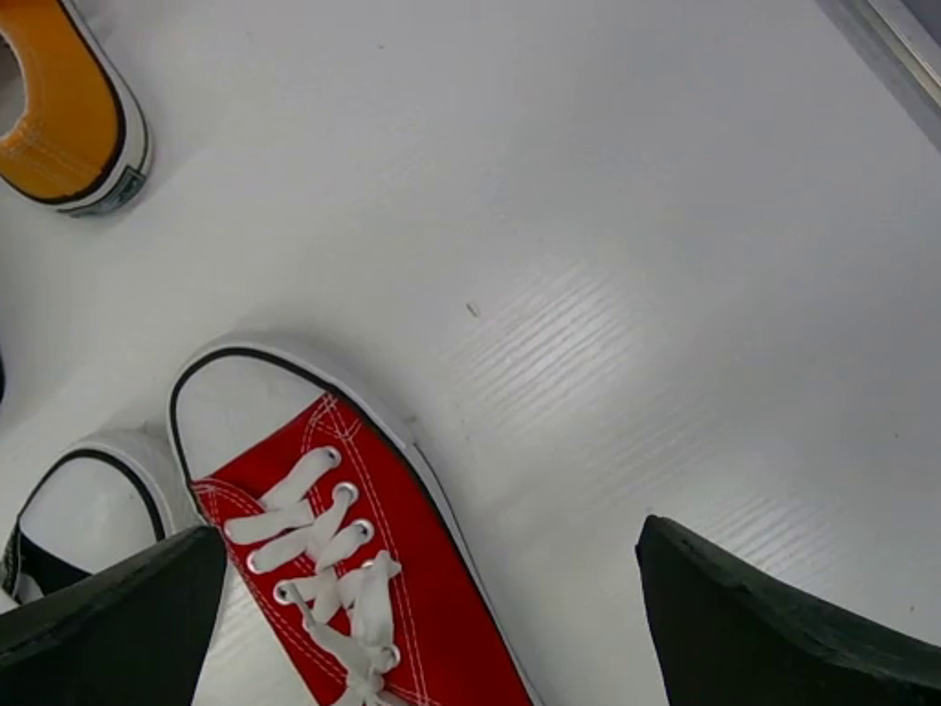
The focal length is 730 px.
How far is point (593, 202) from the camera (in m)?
0.31
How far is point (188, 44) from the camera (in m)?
0.34
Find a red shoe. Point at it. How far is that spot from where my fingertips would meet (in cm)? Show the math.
Where the fingertips would meet: pixel (429, 539), depth ~ 14.9 cm
Red shoe: pixel (318, 486), depth ~ 27.6 cm
Ahead = object depth - fingertip depth = 27.6 - 14.9 = 12.7 cm
Right of the fingertips ~ -4.7 cm
Down from the fingertips ~ -0.3 cm
Distance = sqrt(ahead**2 + right**2 + down**2) = sqrt(12.7**2 + (-4.7)**2 + (-0.3)**2) = 13.5 cm
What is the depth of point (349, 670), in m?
0.25
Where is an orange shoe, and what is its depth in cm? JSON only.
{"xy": [13, 68], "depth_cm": 30.5}
